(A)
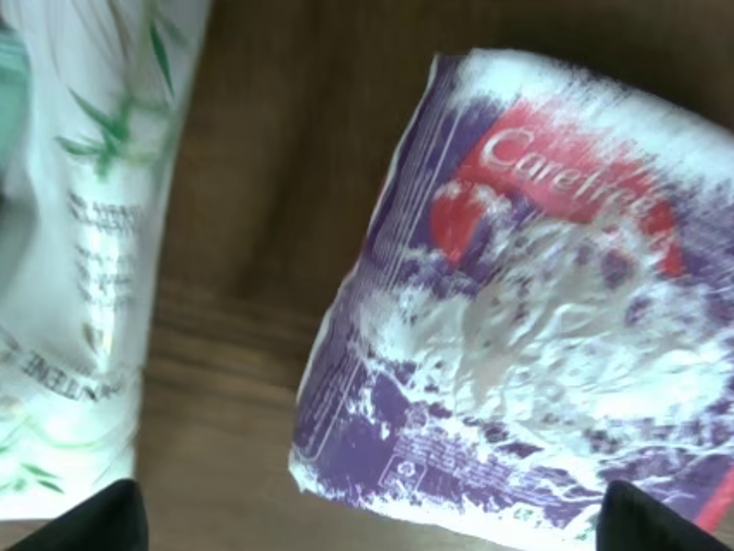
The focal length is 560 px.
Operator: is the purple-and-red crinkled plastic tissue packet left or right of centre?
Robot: right
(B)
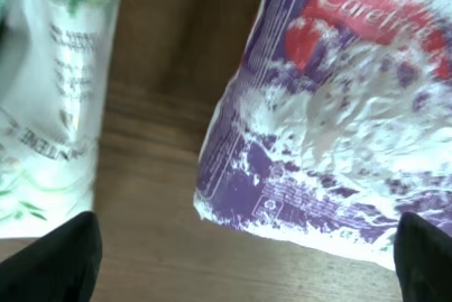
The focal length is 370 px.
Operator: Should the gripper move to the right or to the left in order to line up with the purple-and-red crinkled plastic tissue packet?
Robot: right
